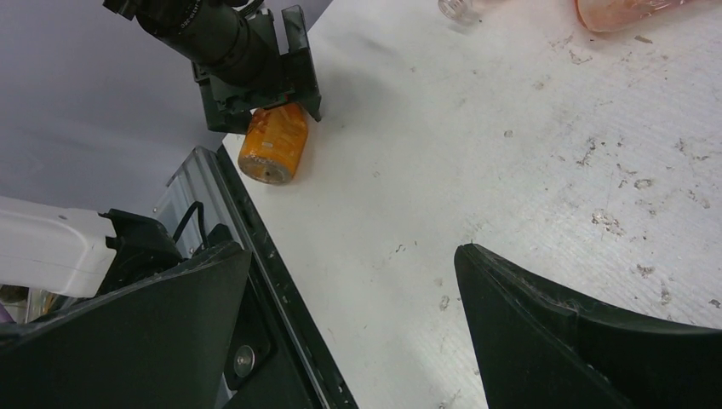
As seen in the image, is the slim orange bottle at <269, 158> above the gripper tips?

yes

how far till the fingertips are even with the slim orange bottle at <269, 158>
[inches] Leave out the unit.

8.5

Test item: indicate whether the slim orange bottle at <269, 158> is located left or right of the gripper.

left

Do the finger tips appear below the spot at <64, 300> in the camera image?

no

